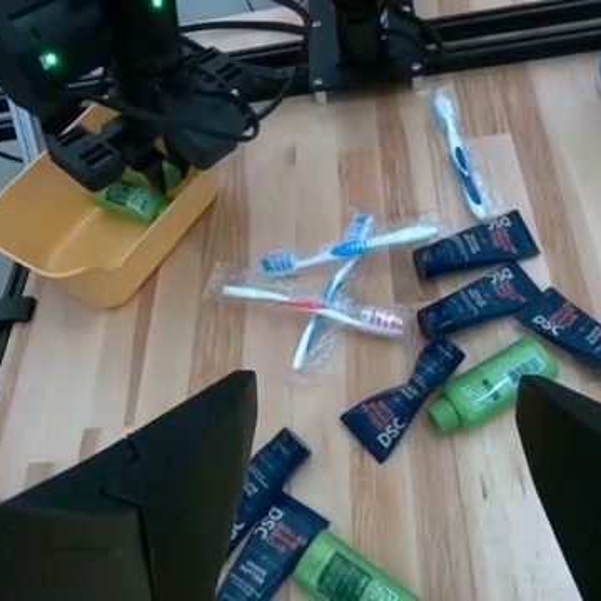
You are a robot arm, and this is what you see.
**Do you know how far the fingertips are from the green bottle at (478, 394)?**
The green bottle at (478, 394) is 29.3 cm away.

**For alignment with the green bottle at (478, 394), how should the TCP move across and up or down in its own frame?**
You'd move 8.9 cm to the right and 14.0 cm down.

